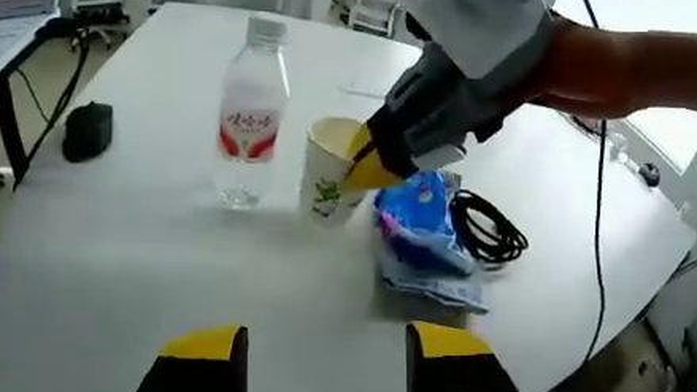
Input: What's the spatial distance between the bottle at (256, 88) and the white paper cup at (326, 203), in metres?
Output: 0.110 m
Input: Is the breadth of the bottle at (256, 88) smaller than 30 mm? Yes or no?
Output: No
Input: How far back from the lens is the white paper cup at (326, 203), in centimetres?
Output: 27.9 cm
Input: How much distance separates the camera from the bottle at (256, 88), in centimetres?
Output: 23.3 cm
